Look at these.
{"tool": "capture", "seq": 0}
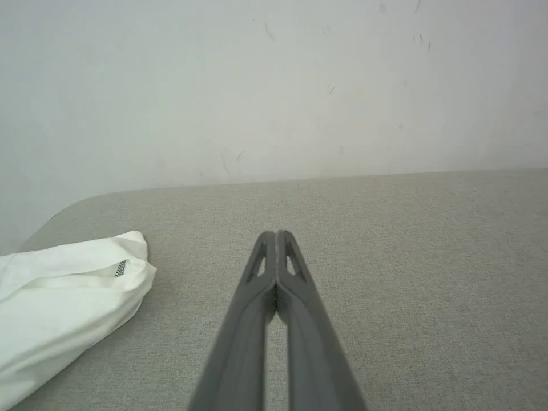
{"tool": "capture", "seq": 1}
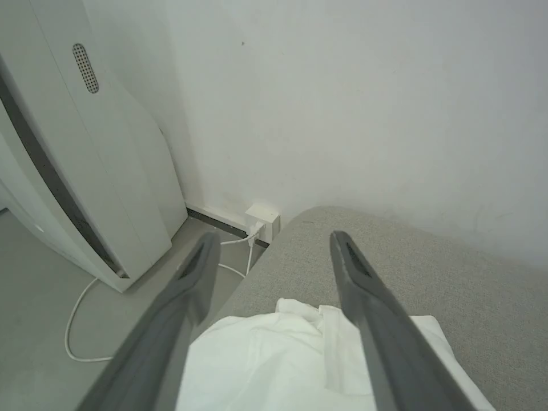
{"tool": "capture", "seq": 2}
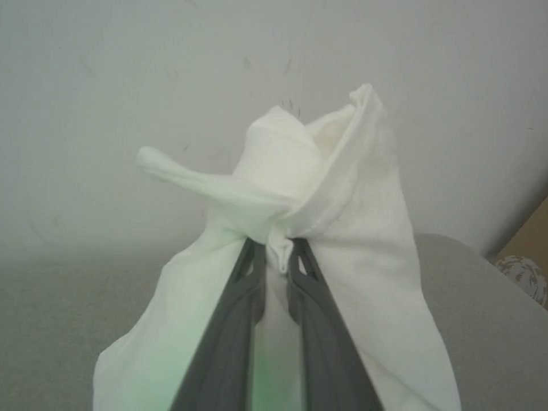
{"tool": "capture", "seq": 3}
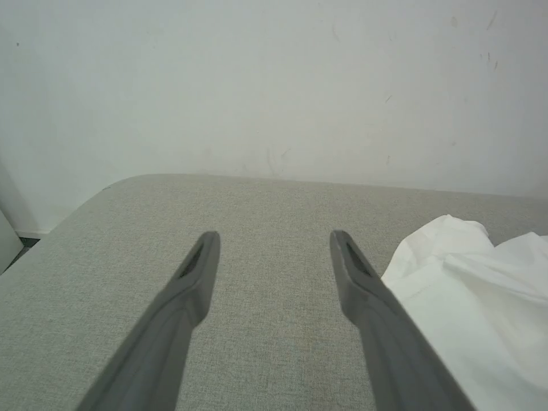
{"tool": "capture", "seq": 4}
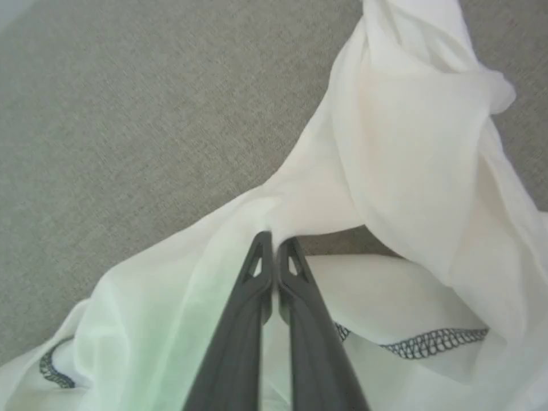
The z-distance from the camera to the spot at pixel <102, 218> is 158 millimeters.
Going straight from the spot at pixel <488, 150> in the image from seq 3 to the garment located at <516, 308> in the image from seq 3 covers 498 millimeters.
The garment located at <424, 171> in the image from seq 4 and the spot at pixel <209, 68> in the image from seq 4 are 132 millimeters apart.
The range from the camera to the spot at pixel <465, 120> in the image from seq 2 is 527 millimeters.
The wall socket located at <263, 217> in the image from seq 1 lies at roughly 856 millimeters from the camera.
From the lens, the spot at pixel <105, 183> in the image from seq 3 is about 747 millimeters away.
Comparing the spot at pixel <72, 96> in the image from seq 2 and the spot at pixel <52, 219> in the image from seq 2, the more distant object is the spot at pixel <52, 219> in the image from seq 2.
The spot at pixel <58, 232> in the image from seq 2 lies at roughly 466 millimeters from the camera.
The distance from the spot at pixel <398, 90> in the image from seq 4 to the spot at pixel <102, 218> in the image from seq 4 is 163 millimeters.
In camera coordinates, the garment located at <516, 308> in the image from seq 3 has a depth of 192 millimeters.
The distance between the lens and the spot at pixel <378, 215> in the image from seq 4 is 106 millimeters.
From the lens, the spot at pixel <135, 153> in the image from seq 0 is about 625 millimeters away.
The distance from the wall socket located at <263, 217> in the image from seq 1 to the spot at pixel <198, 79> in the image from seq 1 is 415 millimeters.
